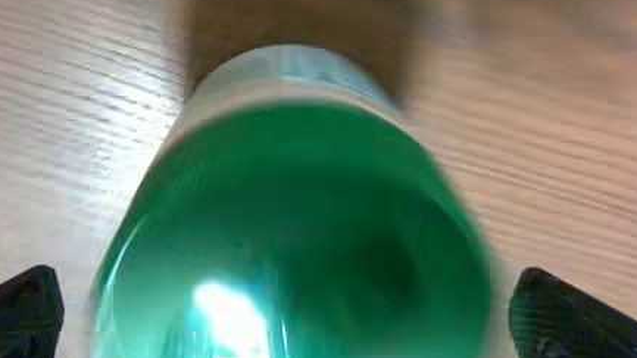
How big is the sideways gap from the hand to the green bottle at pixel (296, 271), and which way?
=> Right by 0.003 m.
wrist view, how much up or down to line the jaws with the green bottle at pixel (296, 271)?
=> Up by 0.022 m.
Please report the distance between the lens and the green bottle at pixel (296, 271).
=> Approximately 0.070 m.
